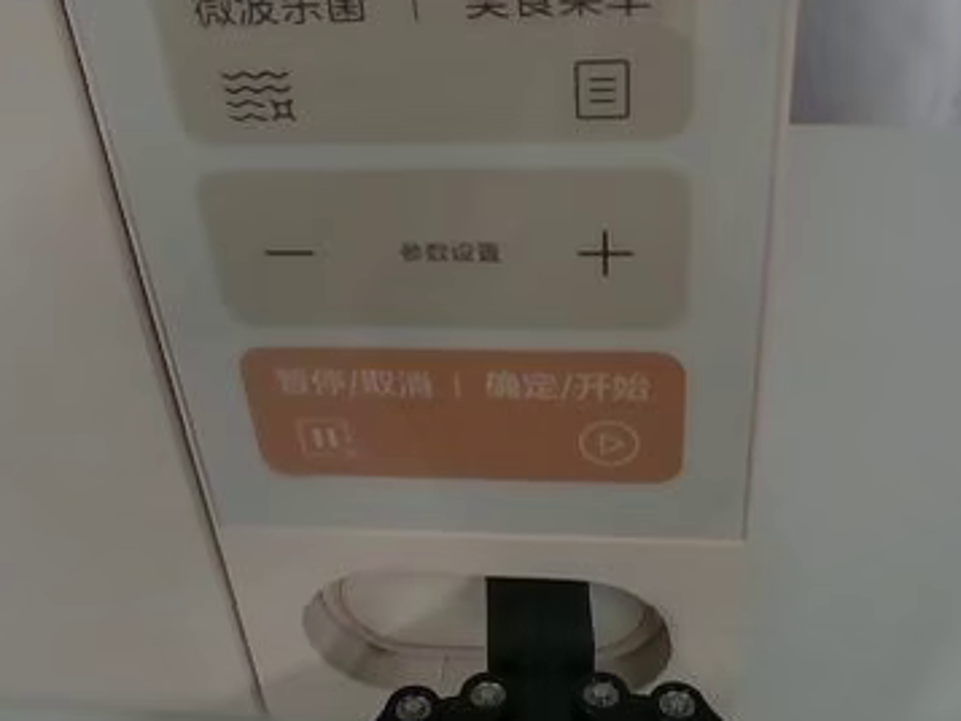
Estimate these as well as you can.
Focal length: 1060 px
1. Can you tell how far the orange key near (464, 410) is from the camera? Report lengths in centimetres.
~14.3 centimetres.
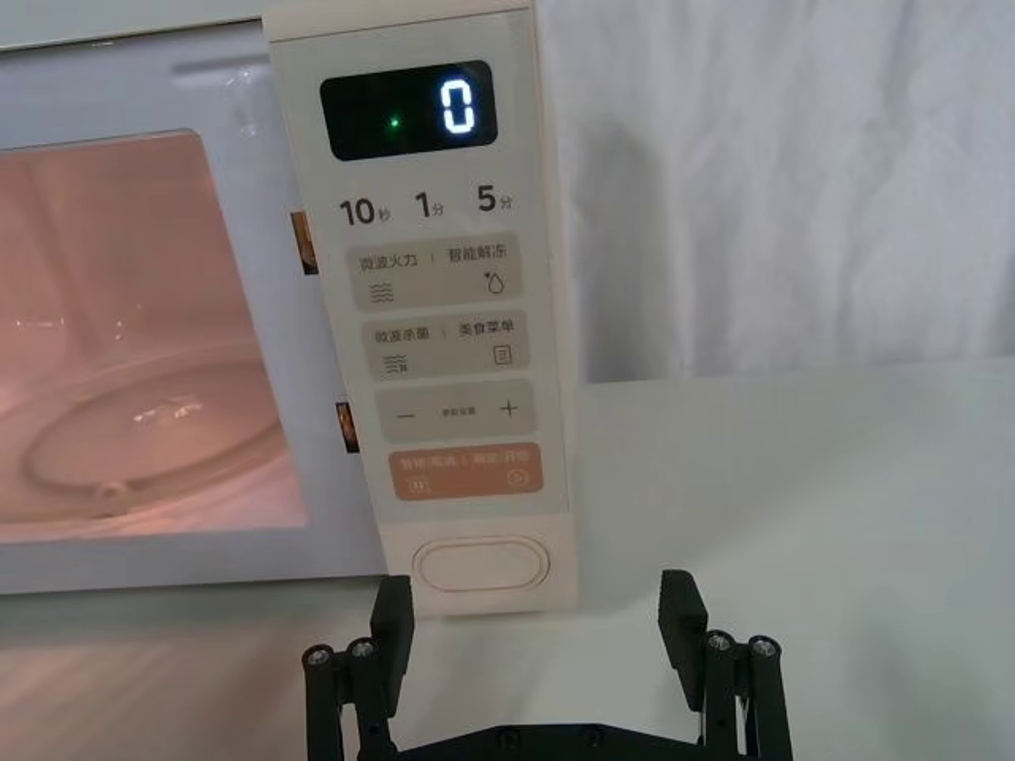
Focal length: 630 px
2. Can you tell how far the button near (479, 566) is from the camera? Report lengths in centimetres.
~26.5 centimetres.
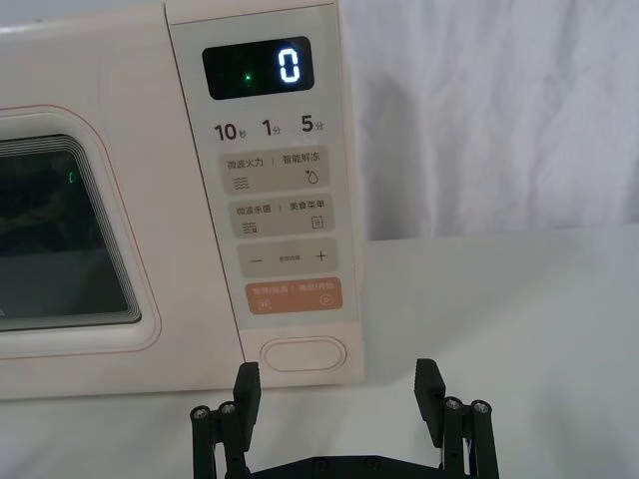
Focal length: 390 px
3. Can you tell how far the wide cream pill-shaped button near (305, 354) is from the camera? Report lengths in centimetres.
~26.4 centimetres.
